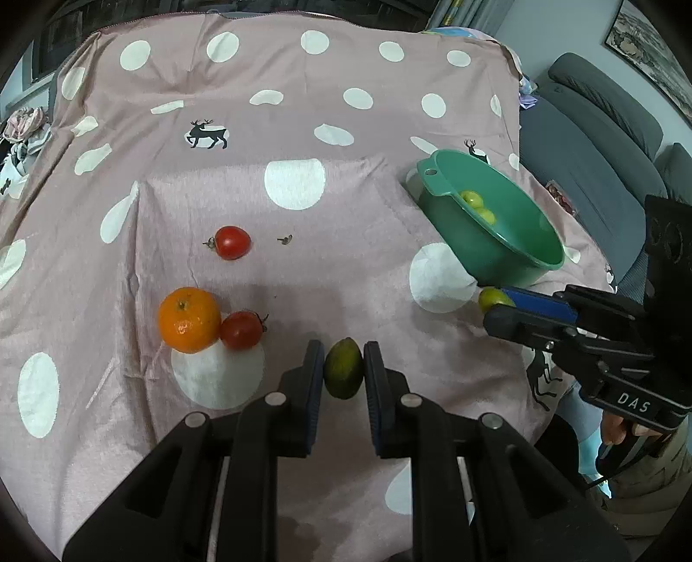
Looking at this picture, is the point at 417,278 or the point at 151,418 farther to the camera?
the point at 417,278

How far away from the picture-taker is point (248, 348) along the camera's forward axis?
6.23 inches

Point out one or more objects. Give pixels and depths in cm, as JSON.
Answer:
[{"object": "small dry scrap", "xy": [284, 240], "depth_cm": 23.1}, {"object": "red tomato", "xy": [241, 330], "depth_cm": 15.5}, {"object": "orange", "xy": [189, 319], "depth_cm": 13.6}, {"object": "green fruit", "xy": [343, 368], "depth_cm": 10.9}, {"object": "pink spotted cloth", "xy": [346, 268], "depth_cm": 23.1}]

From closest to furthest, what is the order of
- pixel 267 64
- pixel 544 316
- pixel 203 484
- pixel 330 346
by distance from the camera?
pixel 203 484 < pixel 544 316 < pixel 330 346 < pixel 267 64

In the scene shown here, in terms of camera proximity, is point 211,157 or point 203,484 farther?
point 211,157

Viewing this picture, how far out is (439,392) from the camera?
0.590 feet

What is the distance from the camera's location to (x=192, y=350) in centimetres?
14.0

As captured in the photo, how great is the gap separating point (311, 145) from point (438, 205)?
0.209 meters

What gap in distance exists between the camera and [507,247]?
20.0 centimetres

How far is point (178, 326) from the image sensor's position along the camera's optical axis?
0.131m

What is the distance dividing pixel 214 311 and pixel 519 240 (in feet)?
1.288

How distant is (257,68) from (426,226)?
1.565ft

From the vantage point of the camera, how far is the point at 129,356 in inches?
4.47

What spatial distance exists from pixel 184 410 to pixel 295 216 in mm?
197

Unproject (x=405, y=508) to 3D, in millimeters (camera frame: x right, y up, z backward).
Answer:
(38, -149, -125)

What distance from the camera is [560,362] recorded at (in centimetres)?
9.2

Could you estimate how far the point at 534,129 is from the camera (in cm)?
59.7

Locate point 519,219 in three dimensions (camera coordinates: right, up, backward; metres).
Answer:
(0.258, 0.095, -0.331)
